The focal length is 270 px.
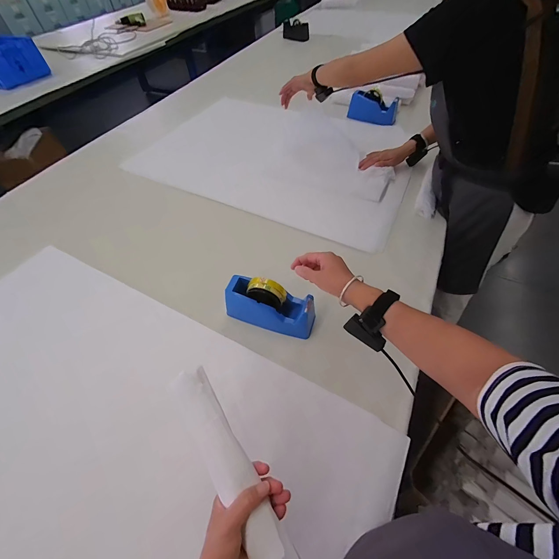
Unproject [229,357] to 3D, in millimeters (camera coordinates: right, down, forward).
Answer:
(-107, 166, 585)

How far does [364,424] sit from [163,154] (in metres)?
1.402

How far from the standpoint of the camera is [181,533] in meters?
0.566

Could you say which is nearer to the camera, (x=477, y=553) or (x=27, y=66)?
(x=477, y=553)

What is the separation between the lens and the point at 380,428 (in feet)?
1.659

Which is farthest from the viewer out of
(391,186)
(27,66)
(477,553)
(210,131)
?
(27,66)

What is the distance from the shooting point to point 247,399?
0.543 metres

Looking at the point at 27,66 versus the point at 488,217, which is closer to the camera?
the point at 488,217

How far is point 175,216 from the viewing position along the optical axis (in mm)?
863

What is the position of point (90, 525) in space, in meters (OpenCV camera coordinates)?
(-0.338, 0.441, 0.488)

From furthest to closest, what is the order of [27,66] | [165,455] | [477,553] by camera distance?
[27,66], [165,455], [477,553]

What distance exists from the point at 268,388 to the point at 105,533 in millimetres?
380

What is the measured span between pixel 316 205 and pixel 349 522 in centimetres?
82.0

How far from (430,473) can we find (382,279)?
921 mm

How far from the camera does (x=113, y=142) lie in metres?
1.228

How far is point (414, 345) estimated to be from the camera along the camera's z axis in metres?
0.386

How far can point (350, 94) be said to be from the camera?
4.034 feet

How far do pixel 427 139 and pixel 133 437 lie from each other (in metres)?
1.214

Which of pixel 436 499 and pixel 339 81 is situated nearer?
pixel 339 81

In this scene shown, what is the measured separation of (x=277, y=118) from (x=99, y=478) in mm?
1430

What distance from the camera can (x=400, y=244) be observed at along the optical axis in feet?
2.471

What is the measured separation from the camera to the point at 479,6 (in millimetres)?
533

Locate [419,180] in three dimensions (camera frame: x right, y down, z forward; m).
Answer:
(0.480, -0.337, 0.933)
